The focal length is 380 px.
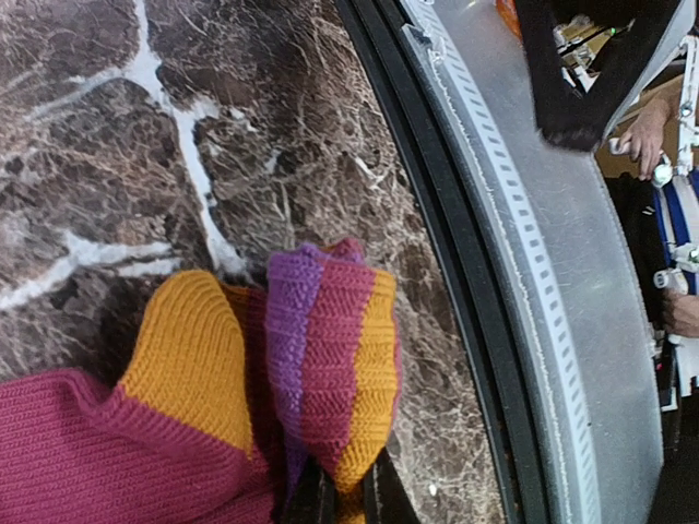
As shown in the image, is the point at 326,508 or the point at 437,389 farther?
the point at 437,389

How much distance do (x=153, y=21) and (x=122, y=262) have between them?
0.319ft

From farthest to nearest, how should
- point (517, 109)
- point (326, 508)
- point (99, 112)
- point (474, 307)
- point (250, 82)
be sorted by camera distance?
point (517, 109), point (474, 307), point (250, 82), point (99, 112), point (326, 508)

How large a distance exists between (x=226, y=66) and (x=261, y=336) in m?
0.102

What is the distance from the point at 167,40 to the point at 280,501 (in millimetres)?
156

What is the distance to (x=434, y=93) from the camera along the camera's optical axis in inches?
8.43

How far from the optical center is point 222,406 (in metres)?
0.074

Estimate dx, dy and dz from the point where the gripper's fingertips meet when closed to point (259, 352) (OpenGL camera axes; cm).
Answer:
(-2.3, 3.1, -0.1)

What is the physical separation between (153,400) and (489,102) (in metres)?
0.297

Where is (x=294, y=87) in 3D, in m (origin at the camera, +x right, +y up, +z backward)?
(-0.019, 0.073, -0.143)

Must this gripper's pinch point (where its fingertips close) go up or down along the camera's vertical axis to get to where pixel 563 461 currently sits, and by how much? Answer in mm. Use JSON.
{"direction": "down", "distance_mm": 67}

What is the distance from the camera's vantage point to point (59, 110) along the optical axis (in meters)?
0.083

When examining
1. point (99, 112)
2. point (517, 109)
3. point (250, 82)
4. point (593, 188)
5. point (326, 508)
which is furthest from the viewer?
point (593, 188)

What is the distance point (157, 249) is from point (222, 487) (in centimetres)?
6.3

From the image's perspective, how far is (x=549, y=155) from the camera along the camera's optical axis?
32.3 cm

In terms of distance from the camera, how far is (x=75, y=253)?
0.079m

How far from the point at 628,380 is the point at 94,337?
0.456m

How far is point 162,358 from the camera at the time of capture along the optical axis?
6.5cm

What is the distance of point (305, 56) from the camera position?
0.154 m

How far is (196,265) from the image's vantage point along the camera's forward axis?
0.099 metres

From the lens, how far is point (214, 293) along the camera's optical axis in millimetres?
81

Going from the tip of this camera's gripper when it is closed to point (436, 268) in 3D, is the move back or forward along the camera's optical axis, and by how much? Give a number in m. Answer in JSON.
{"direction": "forward", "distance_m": 0.068}

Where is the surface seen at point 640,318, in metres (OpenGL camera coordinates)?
(0.447, -0.082, -0.431)

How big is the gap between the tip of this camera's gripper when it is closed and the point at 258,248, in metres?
0.068

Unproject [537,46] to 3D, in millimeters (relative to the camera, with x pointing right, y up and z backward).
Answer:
(60, 66, -90)

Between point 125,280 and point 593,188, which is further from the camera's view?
point 593,188

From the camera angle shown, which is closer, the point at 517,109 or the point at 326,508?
the point at 326,508
